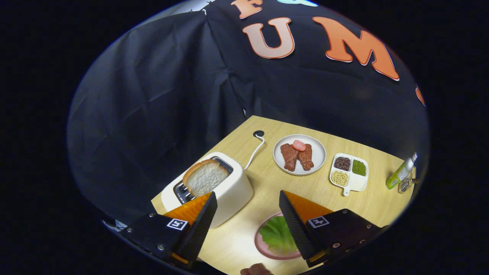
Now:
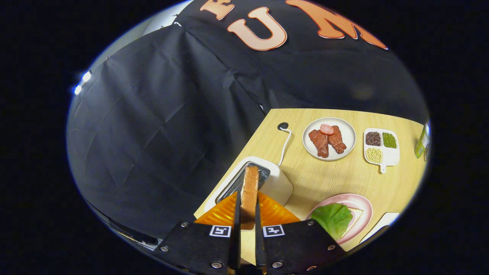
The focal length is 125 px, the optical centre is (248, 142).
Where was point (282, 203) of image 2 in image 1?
[240, 206]
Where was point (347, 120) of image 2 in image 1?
[321, 141]
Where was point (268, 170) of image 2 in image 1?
[231, 168]
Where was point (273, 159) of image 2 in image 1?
[240, 162]
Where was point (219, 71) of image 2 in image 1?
[217, 67]
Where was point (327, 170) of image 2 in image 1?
[291, 183]
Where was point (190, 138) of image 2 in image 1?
[166, 124]
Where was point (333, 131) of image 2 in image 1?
[305, 149]
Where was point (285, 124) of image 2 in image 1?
[261, 132]
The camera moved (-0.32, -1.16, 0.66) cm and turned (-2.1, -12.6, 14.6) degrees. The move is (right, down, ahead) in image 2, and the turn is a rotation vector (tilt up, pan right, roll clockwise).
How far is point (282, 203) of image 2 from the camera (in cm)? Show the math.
In image 1: (240, 206)
Lens distortion: too large to triangulate
Depth by eye ≈ 29.8 cm
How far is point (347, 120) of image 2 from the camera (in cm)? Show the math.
In image 1: (321, 141)
Lens distortion: too large to triangulate
Depth by eye ≈ 39.9 cm
